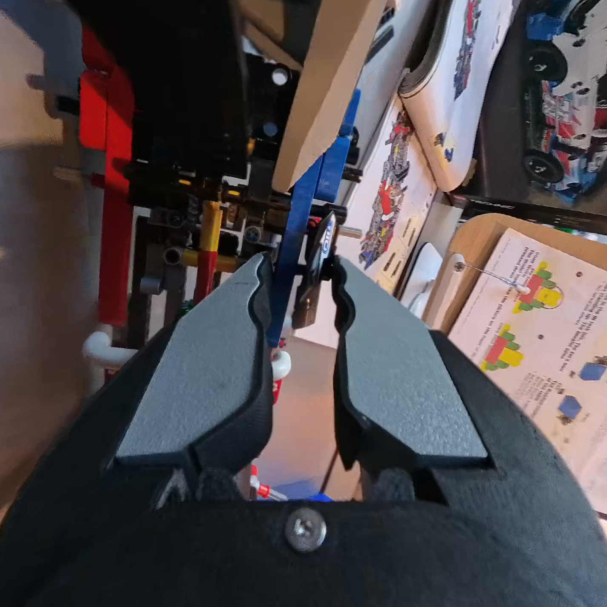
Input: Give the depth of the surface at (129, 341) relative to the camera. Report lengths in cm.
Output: 14.1 cm
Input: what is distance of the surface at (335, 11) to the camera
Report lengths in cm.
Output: 8.7 cm
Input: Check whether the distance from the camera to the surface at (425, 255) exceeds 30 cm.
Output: yes
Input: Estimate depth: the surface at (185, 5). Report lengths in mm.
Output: 49 mm
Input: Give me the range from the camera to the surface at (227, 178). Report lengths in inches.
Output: 5.1 in
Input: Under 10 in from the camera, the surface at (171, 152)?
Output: yes
